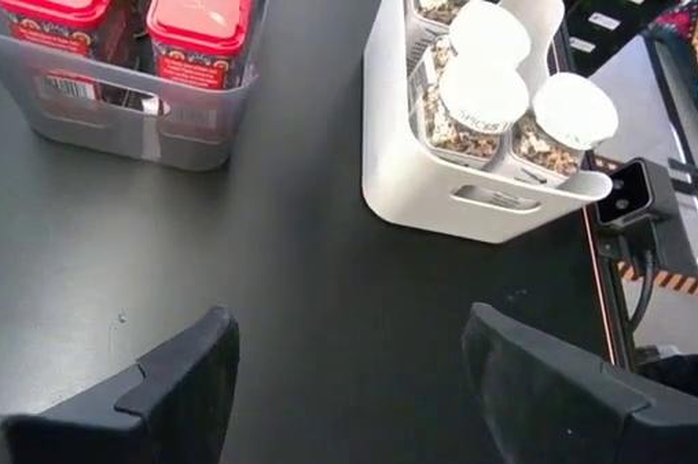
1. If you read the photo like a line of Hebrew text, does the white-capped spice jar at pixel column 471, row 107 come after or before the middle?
before
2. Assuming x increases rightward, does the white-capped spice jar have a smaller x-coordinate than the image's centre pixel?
no
